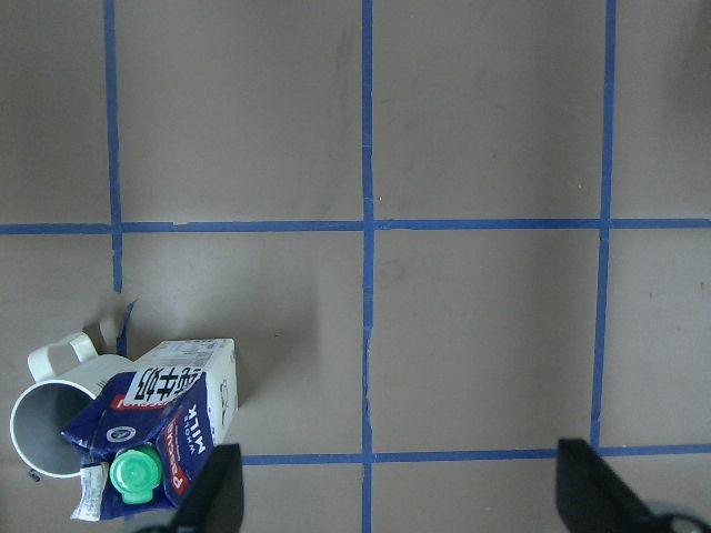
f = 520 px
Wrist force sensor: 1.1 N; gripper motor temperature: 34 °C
Q: Depth check: which is nearer the camera, the milk at (167, 429) or the cup at (44, 429)?
A: The milk
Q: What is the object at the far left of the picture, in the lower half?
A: It is a white mug lying on its side.
Q: Out of the spot at (633, 210) and the spot at (569, 460), which one is the farther away?
A: The spot at (633, 210)
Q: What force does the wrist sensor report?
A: 1.1 N
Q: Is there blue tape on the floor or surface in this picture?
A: Yes, strips of blue tape form a grid across the surface.
Q: I'd like to know the distance between the spot at (536, 431) and the spot at (569, 460). Roughly is fine.
A: 44 cm
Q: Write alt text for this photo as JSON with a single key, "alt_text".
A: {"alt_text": "A milk carton with a green cap beside a white mug on a grey surface marked with a grid of blue tape, with dark gripper fingers at the bottom edge."}
